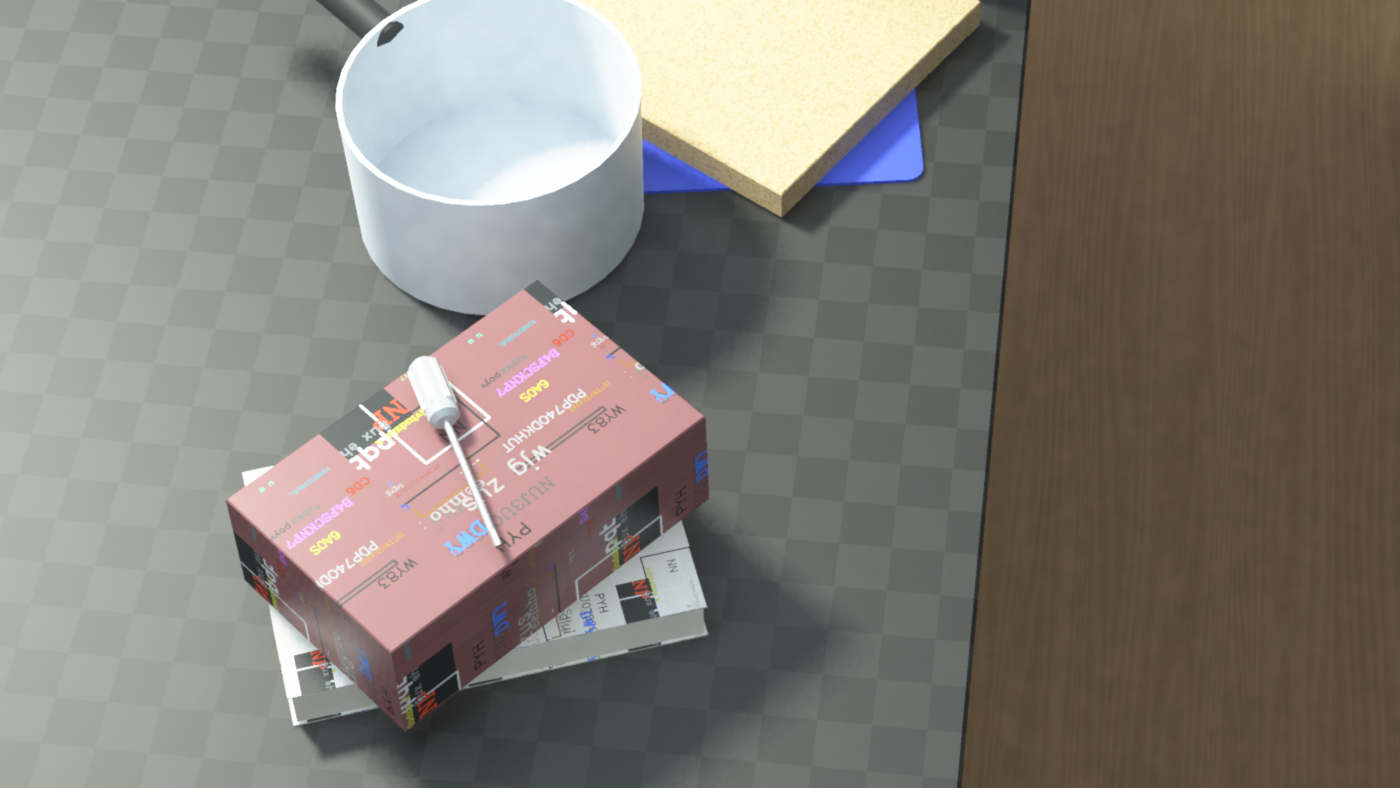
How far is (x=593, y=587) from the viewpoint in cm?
168.6

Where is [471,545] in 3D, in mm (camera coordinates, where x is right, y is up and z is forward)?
(-113, -75, 1618)

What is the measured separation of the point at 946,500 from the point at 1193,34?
1285 millimetres

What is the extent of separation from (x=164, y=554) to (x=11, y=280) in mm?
224

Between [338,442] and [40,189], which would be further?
[40,189]

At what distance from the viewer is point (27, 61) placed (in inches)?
77.81

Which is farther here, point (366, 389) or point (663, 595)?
point (366, 389)

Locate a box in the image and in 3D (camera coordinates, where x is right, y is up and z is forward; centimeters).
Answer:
(778, 79), at (4.6, 18.5, 191.7)

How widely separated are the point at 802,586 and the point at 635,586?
9.2 cm

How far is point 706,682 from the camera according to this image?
66.09 inches

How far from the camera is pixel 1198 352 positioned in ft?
8.867

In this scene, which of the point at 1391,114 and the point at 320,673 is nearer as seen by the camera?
the point at 320,673

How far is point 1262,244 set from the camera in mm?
2775

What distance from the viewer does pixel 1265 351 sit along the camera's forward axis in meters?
2.701

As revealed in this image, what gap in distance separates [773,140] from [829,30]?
95 millimetres

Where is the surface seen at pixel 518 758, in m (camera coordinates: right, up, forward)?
(-0.092, -0.185, 1.653)

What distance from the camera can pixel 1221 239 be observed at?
2780 mm

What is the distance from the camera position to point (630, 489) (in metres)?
1.654

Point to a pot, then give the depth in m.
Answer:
(491, 138), 1.916 m
